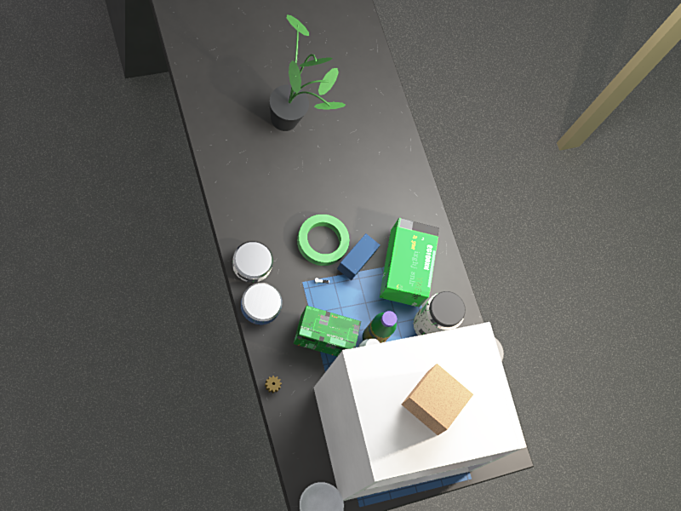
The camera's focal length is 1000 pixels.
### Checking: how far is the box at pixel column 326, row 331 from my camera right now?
Close to 2.05 m.

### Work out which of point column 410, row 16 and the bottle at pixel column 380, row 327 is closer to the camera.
the bottle at pixel column 380, row 327

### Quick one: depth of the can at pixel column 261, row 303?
I'd estimate 2.09 m.

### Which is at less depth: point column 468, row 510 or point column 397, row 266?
Pretty sure it's point column 397, row 266.

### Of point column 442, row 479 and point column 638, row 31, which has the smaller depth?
Should be point column 442, row 479.

